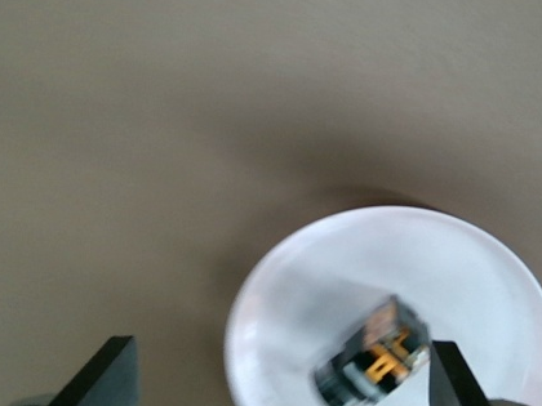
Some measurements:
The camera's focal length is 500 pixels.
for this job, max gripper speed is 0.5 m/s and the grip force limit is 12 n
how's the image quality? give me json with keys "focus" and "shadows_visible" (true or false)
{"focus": "blurry", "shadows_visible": true}
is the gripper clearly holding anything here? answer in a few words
not clearly, its jaws look open
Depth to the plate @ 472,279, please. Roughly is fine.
11 inches
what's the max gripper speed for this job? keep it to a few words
0.5 m/s
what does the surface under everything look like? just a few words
a plain brownish-grey surface
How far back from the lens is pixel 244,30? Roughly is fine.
10 inches
